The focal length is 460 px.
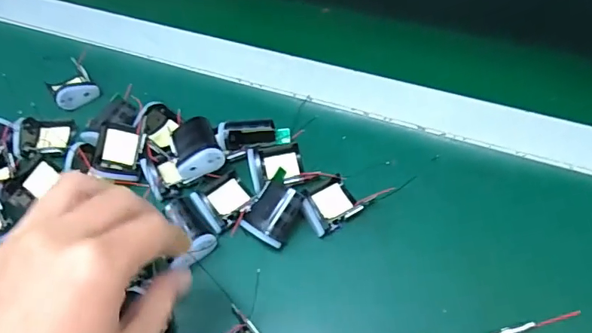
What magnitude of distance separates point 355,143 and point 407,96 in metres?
0.070

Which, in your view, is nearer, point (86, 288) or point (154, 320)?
point (86, 288)

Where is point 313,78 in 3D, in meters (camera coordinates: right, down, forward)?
(0.016, -0.081, 0.420)

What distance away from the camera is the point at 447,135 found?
37.5 cm

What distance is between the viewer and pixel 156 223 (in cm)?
19.3

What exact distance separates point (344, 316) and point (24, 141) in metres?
0.296

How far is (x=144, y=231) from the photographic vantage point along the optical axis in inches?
7.24

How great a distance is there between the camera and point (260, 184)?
0.348 meters

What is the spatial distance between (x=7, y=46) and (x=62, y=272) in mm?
485

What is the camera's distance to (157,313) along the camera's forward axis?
200 millimetres

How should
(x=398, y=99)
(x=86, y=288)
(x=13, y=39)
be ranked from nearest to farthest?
(x=86, y=288) → (x=398, y=99) → (x=13, y=39)

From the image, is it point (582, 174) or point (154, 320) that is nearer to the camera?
point (154, 320)

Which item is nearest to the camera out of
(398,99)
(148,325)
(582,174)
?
(148,325)

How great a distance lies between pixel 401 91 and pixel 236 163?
160mm

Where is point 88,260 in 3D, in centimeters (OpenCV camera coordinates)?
(-7.4, 3.3, 16.2)

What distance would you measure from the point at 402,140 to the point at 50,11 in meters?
0.409

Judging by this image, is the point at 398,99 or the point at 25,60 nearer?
the point at 398,99

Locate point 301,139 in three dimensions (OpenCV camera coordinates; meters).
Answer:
(0.005, -0.022, 0.377)

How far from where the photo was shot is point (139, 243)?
17.9 cm

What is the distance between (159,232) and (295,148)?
0.198 meters

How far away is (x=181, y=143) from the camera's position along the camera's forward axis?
355 mm

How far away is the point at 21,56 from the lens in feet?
1.744

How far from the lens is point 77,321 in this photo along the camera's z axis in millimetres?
158
